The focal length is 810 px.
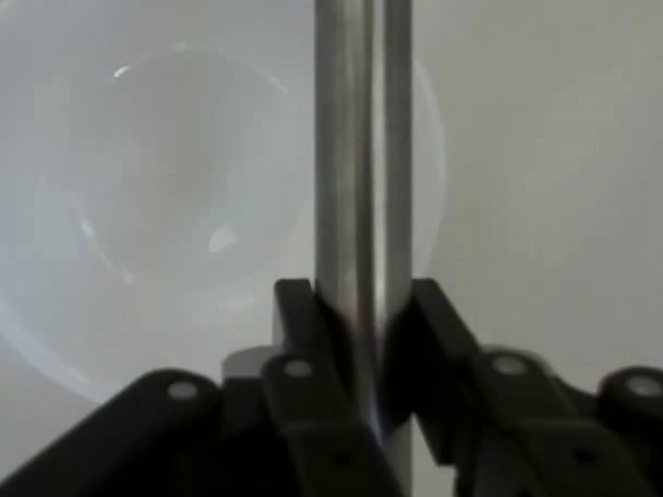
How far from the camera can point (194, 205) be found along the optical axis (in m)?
0.235

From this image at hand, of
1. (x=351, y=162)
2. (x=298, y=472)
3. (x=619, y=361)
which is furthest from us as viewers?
(x=619, y=361)

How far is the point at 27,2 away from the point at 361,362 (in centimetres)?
12.0

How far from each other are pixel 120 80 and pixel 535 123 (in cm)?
12.6

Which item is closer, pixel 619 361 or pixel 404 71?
pixel 404 71

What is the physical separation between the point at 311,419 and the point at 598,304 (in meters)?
0.187

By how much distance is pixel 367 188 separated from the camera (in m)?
0.158

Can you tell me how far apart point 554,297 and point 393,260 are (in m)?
0.126

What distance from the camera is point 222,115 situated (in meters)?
0.231

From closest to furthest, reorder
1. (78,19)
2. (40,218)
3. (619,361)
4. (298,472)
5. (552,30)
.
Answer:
(298,472) → (78,19) → (40,218) → (552,30) → (619,361)

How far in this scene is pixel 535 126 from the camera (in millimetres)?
257

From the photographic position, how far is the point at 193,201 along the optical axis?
235 mm

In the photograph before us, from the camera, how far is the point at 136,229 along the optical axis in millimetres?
233

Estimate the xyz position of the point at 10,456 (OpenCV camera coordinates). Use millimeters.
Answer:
(-106, 69, 255)

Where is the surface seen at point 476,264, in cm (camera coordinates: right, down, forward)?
(4.5, 0.5, 26.5)

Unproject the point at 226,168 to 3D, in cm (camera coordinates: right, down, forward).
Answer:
(-3.1, -2.4, 23.4)

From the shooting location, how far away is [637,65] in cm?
25.6

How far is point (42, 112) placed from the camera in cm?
21.4

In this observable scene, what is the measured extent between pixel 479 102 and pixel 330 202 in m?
0.107

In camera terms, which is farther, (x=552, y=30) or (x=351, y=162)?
(x=552, y=30)

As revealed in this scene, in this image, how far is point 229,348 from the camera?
0.789ft

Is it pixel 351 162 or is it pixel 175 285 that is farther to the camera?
pixel 175 285
